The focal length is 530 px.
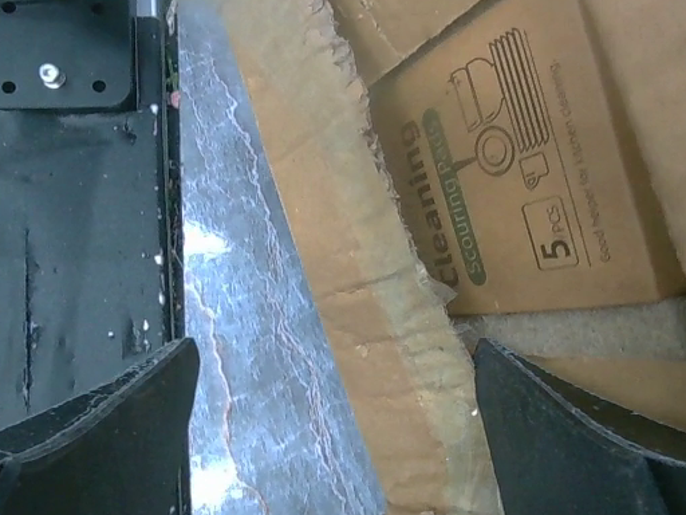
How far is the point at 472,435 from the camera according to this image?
141 millimetres

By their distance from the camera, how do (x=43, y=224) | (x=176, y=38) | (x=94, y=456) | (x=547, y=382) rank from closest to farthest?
(x=94, y=456) < (x=547, y=382) < (x=43, y=224) < (x=176, y=38)

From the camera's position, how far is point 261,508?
0.237 meters

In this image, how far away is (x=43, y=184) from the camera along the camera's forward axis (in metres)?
0.246

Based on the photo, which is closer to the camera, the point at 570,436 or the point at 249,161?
the point at 570,436

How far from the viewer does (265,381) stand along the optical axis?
247 millimetres

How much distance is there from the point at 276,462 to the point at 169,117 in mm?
176

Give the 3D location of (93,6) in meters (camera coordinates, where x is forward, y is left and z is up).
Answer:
(0.259, 0.122, 0.123)

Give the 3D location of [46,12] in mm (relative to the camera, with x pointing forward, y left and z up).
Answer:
(256, 143, 118)

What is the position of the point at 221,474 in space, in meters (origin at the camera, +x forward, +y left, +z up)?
(0.237, 0.056, -0.100)

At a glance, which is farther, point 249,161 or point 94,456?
point 249,161

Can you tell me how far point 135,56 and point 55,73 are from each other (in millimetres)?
38

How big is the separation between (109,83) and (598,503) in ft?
0.858

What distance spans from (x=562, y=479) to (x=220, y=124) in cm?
22.9

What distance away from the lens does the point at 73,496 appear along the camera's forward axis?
7.9 cm

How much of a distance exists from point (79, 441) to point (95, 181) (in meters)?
0.197

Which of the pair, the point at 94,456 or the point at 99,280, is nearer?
the point at 94,456

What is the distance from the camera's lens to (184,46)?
0.271 metres

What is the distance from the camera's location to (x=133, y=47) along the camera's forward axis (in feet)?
0.856

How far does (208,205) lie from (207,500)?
139 mm

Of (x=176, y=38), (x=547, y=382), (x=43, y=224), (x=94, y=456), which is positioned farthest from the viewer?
(x=176, y=38)

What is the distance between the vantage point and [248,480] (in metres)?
0.238

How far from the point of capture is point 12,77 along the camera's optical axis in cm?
24.8
